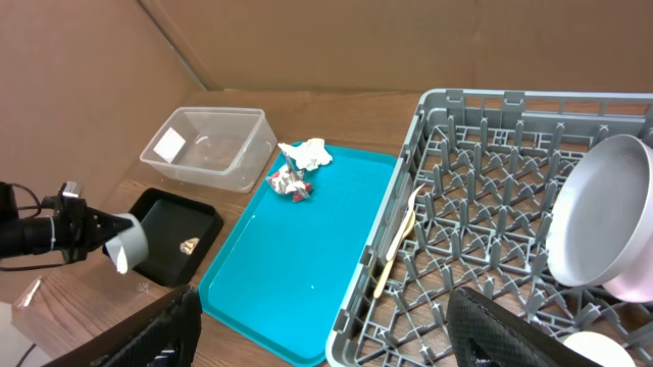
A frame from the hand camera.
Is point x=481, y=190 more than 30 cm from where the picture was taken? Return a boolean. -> True
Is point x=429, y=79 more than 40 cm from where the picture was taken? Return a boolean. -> True
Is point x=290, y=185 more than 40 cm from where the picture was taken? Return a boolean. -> True
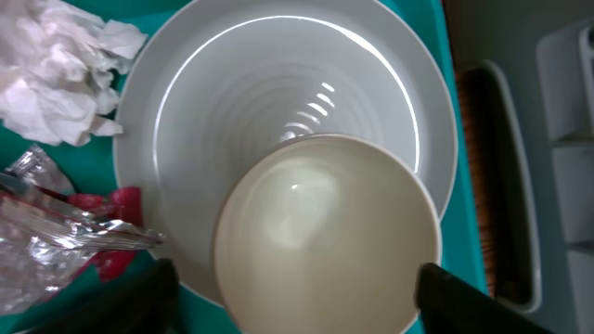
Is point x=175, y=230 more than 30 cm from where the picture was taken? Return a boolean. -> False
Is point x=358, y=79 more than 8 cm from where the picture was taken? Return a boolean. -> True
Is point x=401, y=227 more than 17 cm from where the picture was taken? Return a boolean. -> False
